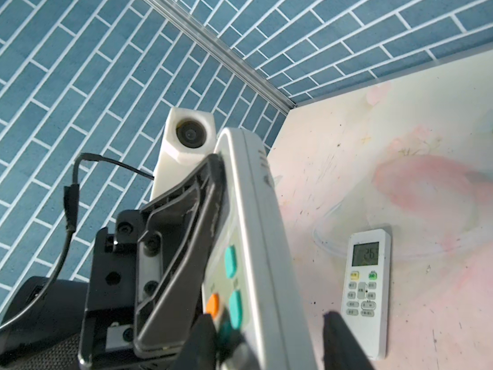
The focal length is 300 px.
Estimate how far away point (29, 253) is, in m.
0.60
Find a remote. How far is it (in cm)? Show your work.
Position in the image: (364, 309)
Edges: (342, 292), (388, 295)
Size in pixels = √((388 - 342)² + (295 - 292)²) = 46 px
True size ≈ 5.5 cm
Depth = focal length · true size / size in pixels = 300 · 5.5 / 46 = 35.9 cm
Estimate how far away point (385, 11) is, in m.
0.47
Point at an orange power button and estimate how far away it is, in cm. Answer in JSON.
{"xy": [212, 305], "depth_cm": 10.0}
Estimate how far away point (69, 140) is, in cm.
64.2
